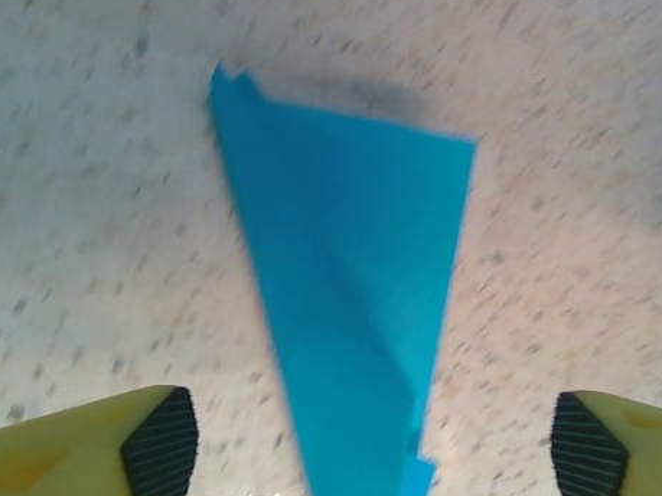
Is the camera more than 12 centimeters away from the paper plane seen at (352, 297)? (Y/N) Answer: Y
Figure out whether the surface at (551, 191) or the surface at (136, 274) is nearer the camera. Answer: The surface at (136, 274)
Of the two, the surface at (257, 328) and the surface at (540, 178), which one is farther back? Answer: The surface at (540, 178)
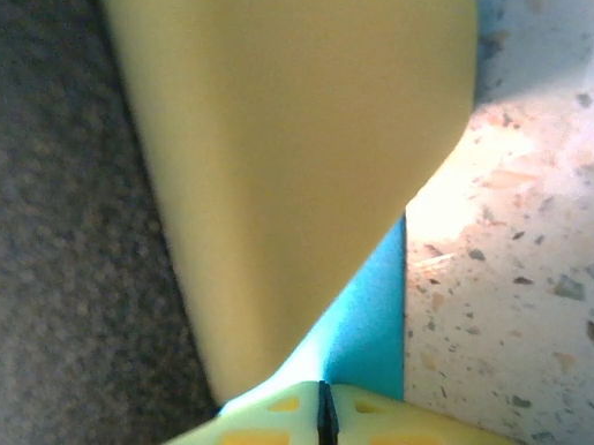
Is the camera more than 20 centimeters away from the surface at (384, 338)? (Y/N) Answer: N
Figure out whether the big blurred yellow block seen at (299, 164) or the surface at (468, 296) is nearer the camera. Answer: The big blurred yellow block seen at (299, 164)
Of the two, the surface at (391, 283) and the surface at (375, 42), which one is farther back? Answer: The surface at (391, 283)
